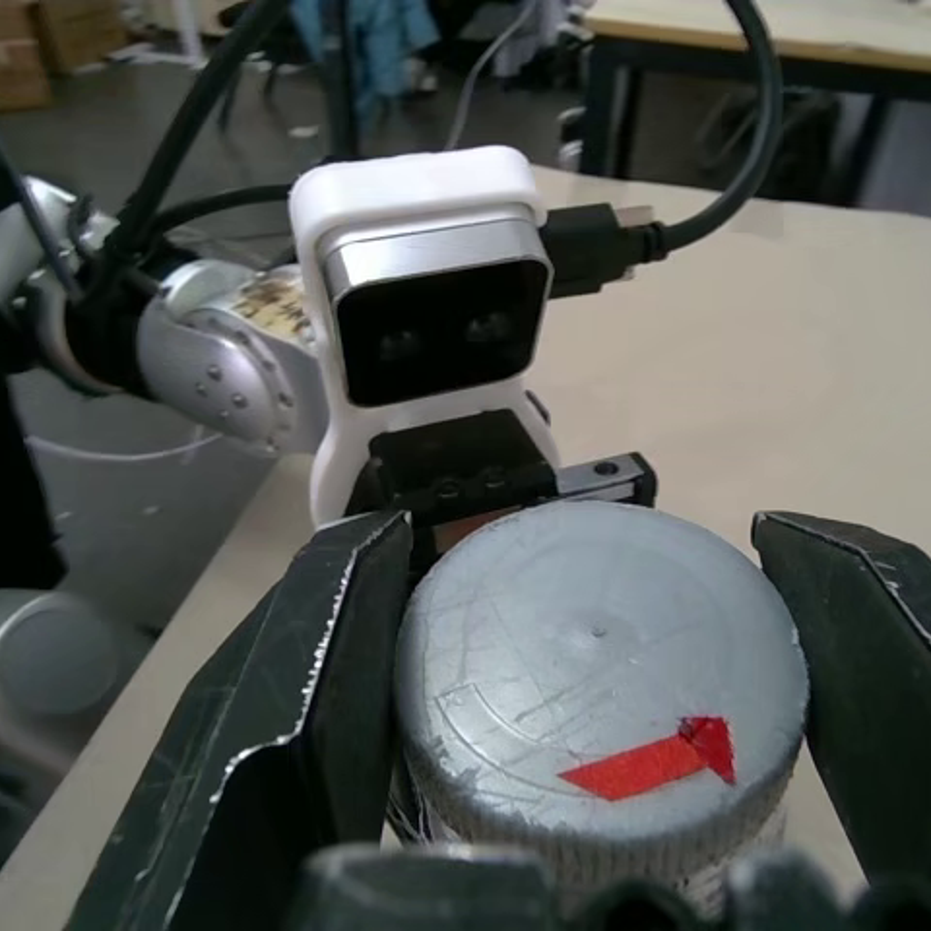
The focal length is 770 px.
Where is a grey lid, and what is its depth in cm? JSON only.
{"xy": [598, 722], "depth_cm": 7.4}
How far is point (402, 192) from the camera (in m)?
0.131
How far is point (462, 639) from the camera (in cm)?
8.2
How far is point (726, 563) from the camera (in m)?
0.090
